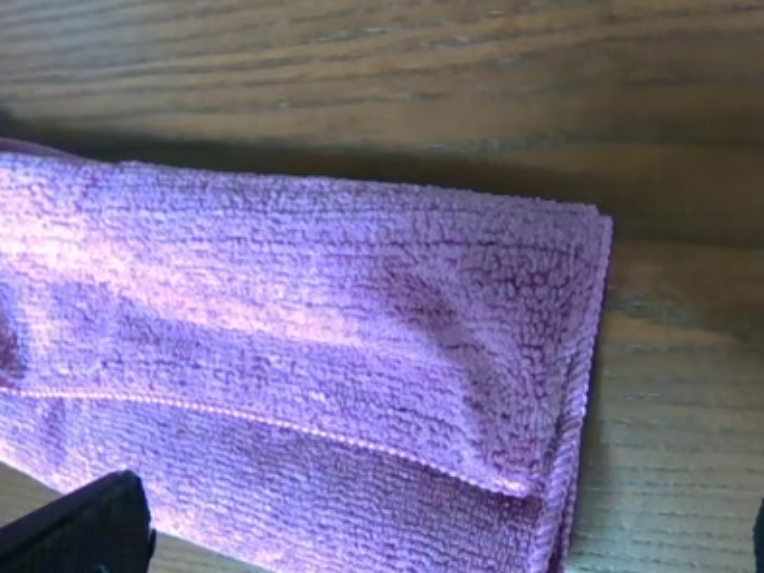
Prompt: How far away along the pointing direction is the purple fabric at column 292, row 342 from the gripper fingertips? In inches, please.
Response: About 3.1 in

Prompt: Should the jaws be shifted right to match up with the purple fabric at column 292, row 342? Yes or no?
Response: No

